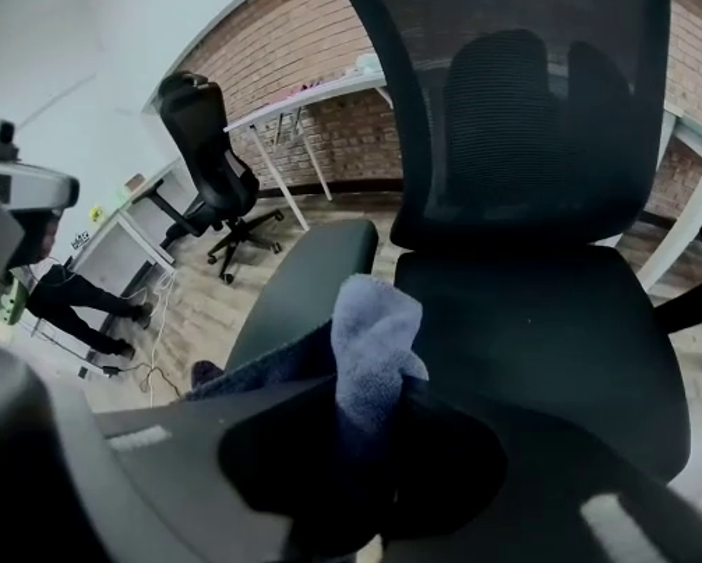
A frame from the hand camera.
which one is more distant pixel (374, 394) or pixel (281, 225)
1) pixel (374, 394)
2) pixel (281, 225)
2
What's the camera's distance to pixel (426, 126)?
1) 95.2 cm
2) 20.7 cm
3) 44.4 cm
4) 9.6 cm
2
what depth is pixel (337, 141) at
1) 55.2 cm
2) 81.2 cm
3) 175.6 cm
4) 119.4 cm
4
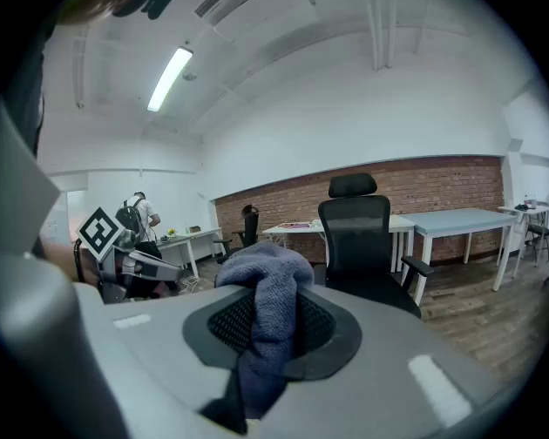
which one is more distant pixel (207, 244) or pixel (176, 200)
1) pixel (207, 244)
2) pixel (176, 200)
1
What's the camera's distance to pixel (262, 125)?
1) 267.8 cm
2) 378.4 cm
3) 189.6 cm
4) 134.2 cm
3
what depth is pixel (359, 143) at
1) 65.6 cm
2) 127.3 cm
2
